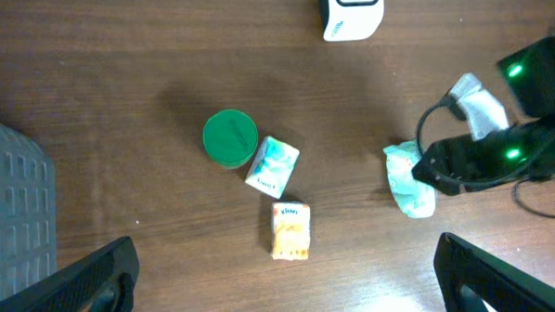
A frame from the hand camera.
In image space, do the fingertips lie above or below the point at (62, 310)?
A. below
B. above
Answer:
B
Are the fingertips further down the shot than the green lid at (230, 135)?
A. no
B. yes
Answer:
B
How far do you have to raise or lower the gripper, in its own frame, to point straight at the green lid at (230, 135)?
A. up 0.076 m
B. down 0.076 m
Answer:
B
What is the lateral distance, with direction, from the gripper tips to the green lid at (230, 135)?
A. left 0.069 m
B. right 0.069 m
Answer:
A
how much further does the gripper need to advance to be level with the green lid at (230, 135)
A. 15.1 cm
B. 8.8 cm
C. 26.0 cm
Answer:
C
